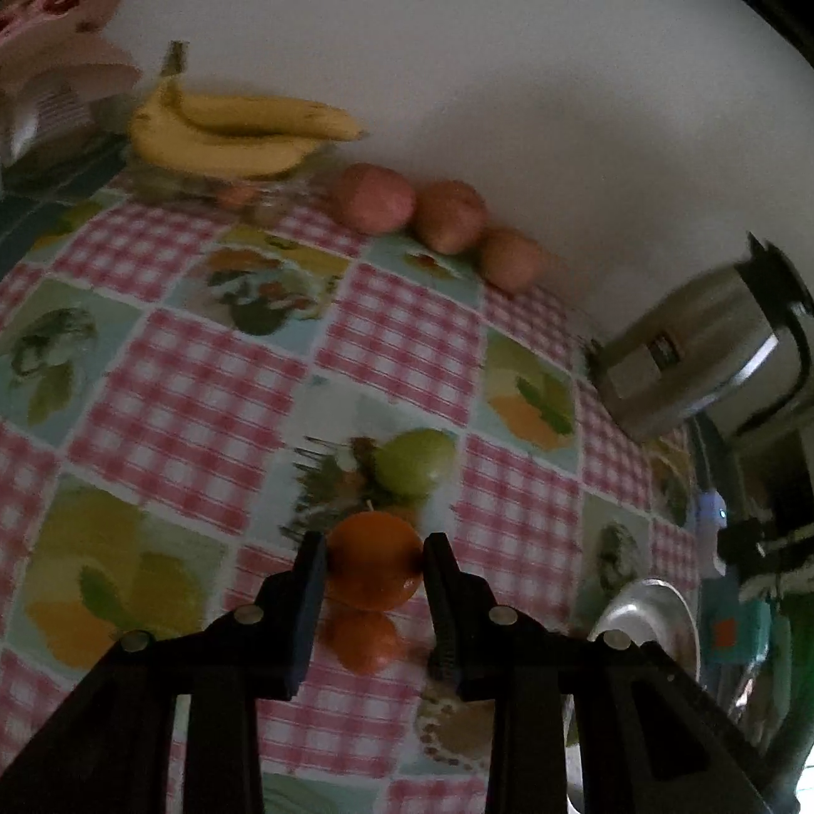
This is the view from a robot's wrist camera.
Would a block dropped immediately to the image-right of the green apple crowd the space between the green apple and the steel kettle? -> yes
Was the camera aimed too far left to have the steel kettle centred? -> yes
